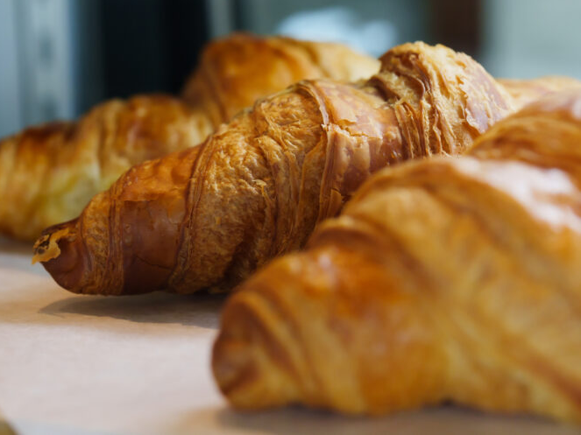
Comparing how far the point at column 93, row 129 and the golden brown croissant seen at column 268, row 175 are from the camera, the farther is the point at column 93, row 129.
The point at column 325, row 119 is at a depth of 29.5 centimetres.
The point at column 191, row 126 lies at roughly 38.5 centimetres from the camera.
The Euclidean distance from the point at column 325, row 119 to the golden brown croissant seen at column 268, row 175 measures 2.0 centimetres.
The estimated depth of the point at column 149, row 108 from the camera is 39.4 centimetres.
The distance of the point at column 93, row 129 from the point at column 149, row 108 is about 2.0 centimetres.
